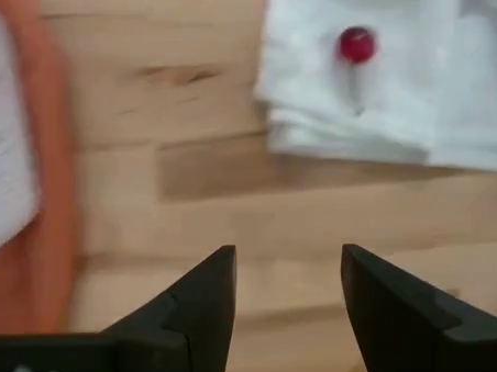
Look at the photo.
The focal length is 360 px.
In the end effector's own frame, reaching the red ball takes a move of 48mm to the right, 71mm up and 139mm forward.
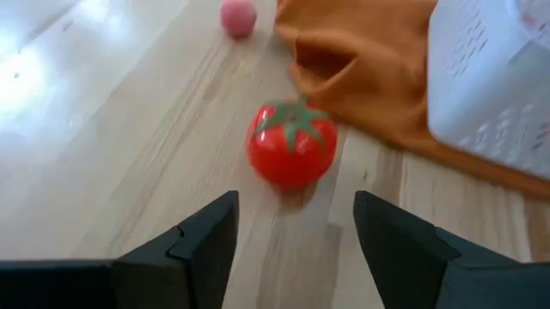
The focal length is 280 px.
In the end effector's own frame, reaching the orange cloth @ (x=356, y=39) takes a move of 50mm to the right, 67mm up and 131mm forward.
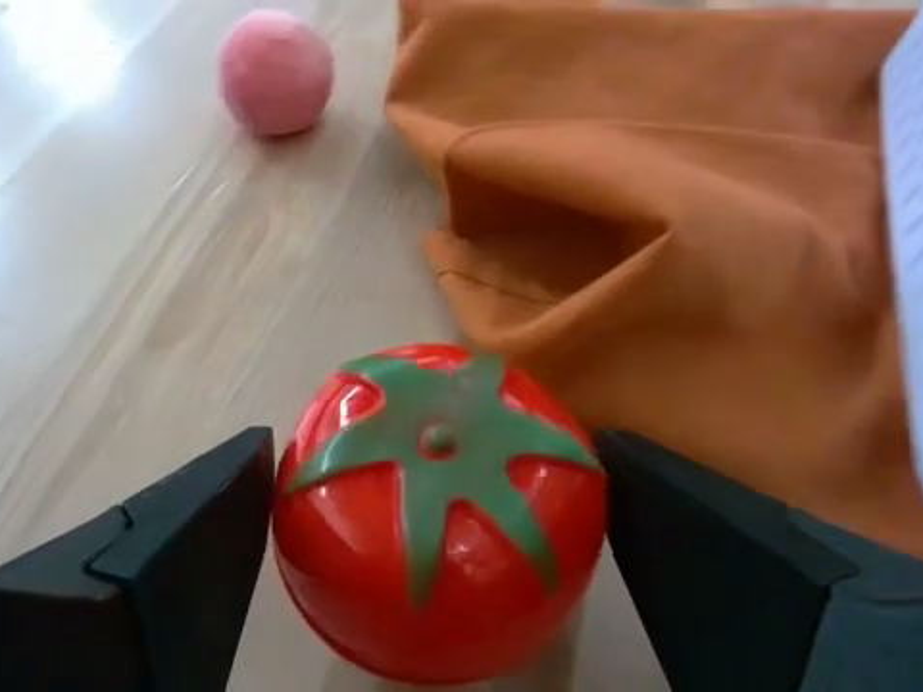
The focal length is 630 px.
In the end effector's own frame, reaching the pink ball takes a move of 41mm to the left, 71mm up and 89mm forward.
